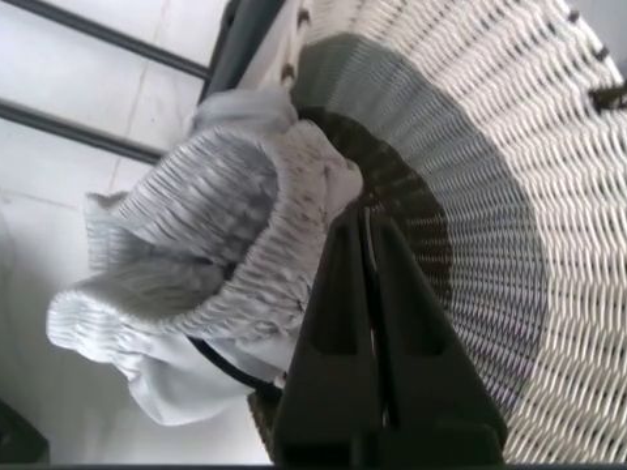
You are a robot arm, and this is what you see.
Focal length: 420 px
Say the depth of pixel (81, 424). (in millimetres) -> 596 millimetres.
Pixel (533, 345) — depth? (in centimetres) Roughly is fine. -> 46 centimetres.
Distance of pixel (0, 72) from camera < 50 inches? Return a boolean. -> True
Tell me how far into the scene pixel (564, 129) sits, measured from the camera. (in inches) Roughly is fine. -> 14 inches.
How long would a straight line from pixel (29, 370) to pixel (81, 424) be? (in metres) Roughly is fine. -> 0.10 metres.
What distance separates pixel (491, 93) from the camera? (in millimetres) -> 373 millimetres.
